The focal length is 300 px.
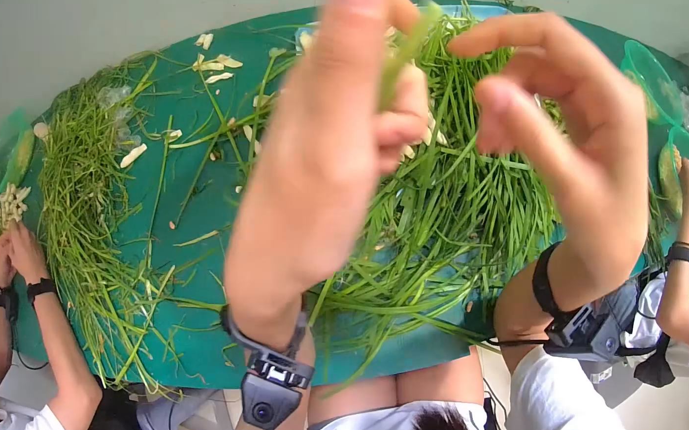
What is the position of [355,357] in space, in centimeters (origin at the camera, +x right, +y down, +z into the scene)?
(1.3, 17.9, 34.9)

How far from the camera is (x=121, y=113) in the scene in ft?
1.332

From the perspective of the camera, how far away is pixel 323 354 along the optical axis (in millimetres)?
336

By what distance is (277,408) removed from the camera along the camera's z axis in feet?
0.435

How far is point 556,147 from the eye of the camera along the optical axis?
0.291 ft

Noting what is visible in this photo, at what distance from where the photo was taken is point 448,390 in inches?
17.70

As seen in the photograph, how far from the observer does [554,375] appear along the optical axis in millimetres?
195

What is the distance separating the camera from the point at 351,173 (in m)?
0.081

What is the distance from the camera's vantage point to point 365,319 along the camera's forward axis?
347 mm

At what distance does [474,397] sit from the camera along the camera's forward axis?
0.455m

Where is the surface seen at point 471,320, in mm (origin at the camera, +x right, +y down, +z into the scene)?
(158, 132, 337)
